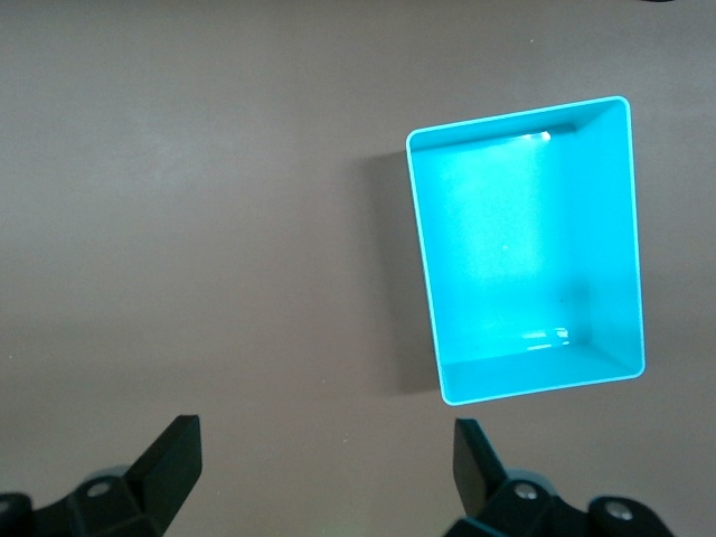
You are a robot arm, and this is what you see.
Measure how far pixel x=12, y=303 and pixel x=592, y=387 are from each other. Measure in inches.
33.1 in
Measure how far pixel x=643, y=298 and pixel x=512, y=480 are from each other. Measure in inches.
23.8 in
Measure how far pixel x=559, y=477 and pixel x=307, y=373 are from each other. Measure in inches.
16.1 in
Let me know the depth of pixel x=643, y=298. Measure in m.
0.598 m
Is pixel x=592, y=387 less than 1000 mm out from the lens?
Yes
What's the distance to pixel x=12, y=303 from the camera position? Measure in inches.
24.1 in
